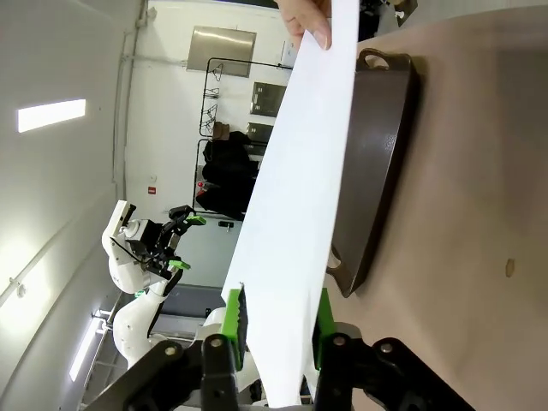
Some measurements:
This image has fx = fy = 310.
> Find which of the spot at pixel <351, 343> and the spot at pixel <73, 347> lies farther from the camera.
spot at pixel <73, 347>
> Is the spot at pixel <55, 22> more in the foreground than the spot at pixel <466, 157>?
no
> depth from camera for the spot at pixel <123, 123>
Give it in m. Digits only.
3.78
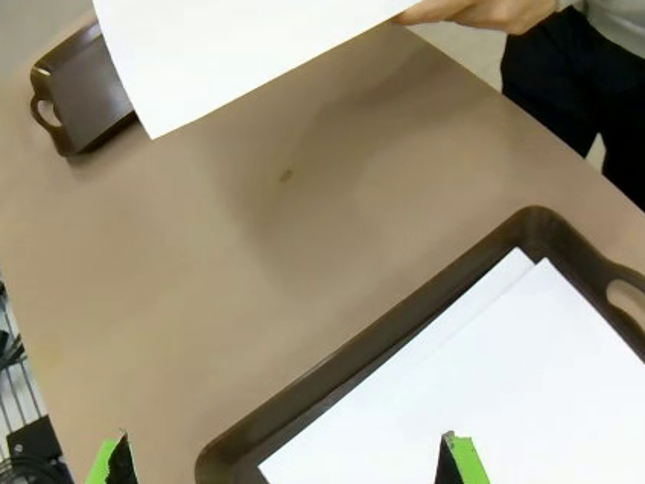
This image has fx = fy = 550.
> Find which of the stacked sheets near <495, 423> and the spot at pixel <19, 349> lies farther from the camera.
spot at pixel <19, 349>
> Is the spot at pixel <200, 163> more in the foreground than the spot at pixel <388, 425>?
no
> depth from camera for the spot at pixel <568, 93>
Give it in m. Digits only.
0.70
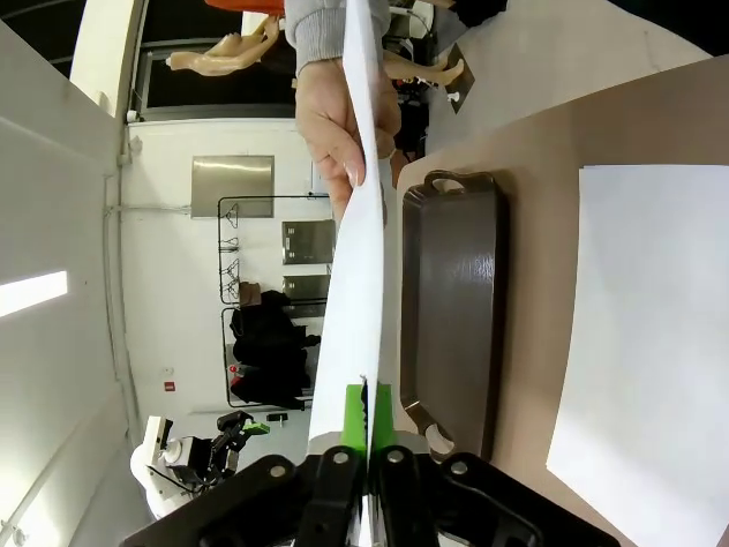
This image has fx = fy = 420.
> Find which of the spot at pixel <57, 305> and the spot at pixel <100, 233> lies farther from the camera.
spot at pixel <100, 233>
> Is the spot at pixel <661, 358> more in the foreground than the spot at pixel <53, 312>?
yes
> depth from camera for the spot at pixel <440, 274>
Give it in m. Digits only.
0.62
